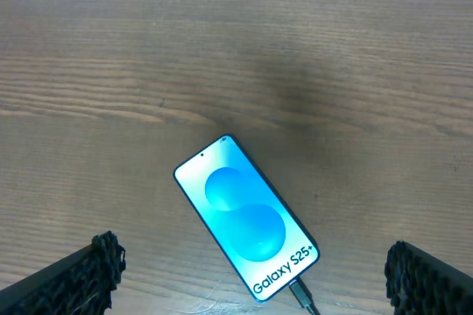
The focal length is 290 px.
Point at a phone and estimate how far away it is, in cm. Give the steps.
Position in the image: (262, 236)
Opposite edges: (202, 150), (291, 279)
Size in pixels = √((291 − 202)² + (279 − 150)²) = 157 px
True size ≈ 15.2 cm
Distance from the camera = focal length × true size ÷ size in pixels = 290 × 15.2 ÷ 157 = 28.1 cm
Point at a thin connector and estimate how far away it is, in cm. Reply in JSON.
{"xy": [299, 289], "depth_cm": 26.2}
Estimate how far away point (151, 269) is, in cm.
27.6
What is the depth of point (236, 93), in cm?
32.8
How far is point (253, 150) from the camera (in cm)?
30.7
